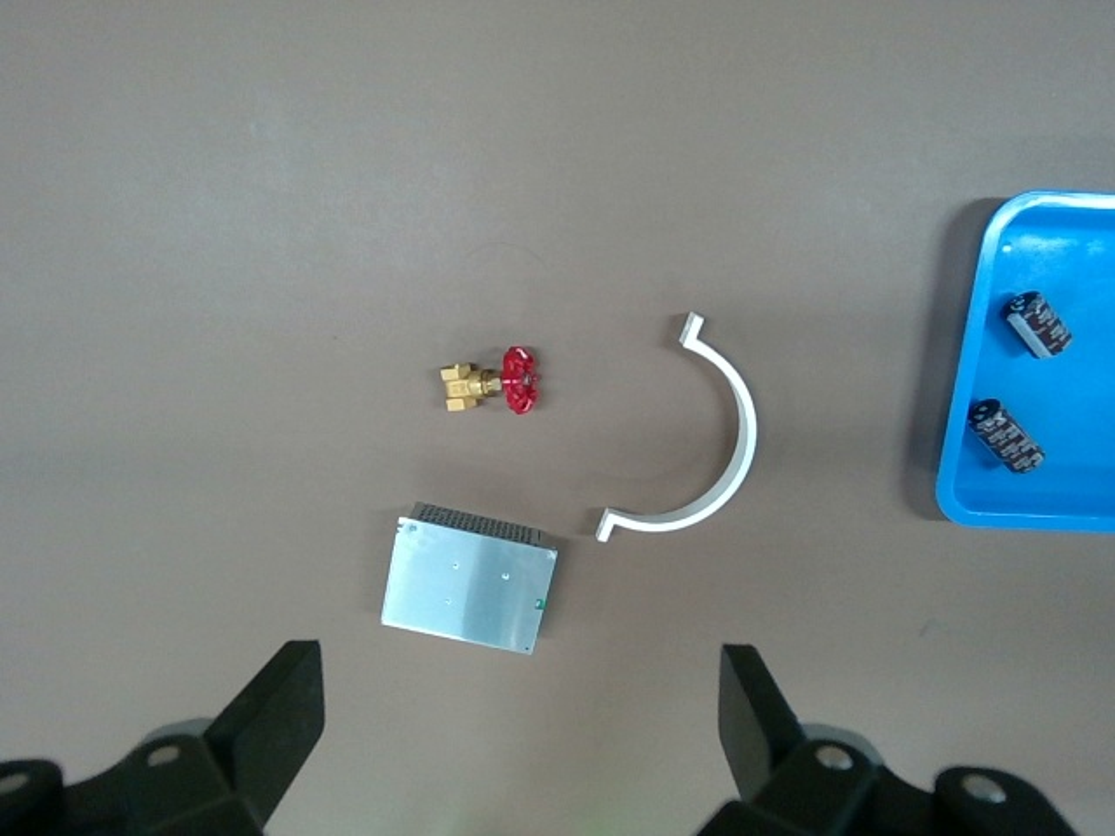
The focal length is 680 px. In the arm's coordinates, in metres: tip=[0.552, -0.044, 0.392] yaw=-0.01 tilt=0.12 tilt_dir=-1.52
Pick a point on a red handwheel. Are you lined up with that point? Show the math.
Red handwheel: at (520, 378)
Spot straight below the gripper: (546, 403)
Gap right in the image ≈ -0.018 m
Gap up in the image ≈ 0.027 m
Image right, in the arm's axes = (cos(yaw), sin(yaw)) = (cos(-0.01), sin(-0.01)) = (1.000, -0.010)
Image up, in the arm's axes = (-sin(yaw), cos(yaw)) = (0.010, 1.000)
Move = gap right × image right + gap up × image up = -0.018 × (1.000, -0.010) + 0.027 × (0.010, 1.000) = (-0.018, 0.027) m
Goal = tip + move = (0.552, -0.044) + (-0.018, 0.027) = (0.534, -0.017) m
Distance to move = √((-0.018)² + 0.027²) = 0.032 m
Lined up (within 0.02 m)? 0.032 ≥ 0.02, so no
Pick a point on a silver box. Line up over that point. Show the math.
Silver box: at (471, 575)
Spot straight below the gripper: (546, 403)
Gap right in the image ≈ -0.064 m
Gap up in the image ≈ -0.135 m
Image right, in the arm's axes = (cos(yaw), sin(yaw)) = (cos(-0.01), sin(-0.01)) = (1.000, -0.010)
Image up, in the arm's axes = (-sin(yaw), cos(yaw)) = (0.010, 1.000)
Move = gap right × image right + gap up × image up = -0.064 × (1.000, -0.010) + (-0.135) × (0.010, 1.000) = (-0.065, -0.134) m
Goal = tip + move = (0.552, -0.044) + (-0.065, -0.134) = (0.487, -0.178) m
Distance to move = √((-0.065)² + (-0.134)²) = 0.149 m
Lined up already (within 0.02 m)? 0.149 ≥ 0.02, so no
